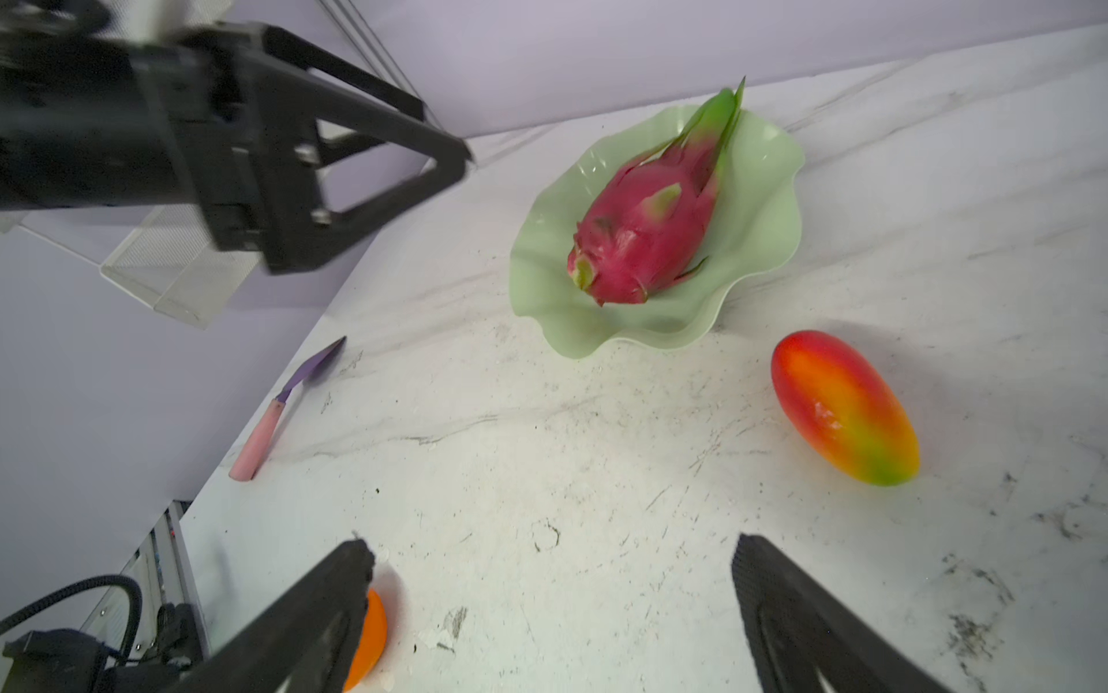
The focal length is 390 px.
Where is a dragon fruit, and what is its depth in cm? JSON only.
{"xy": [644, 224], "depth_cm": 26.0}
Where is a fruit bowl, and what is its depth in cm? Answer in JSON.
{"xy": [752, 239], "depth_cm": 27.0}
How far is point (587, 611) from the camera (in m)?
0.242
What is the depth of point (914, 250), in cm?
24.8
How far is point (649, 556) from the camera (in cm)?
24.0
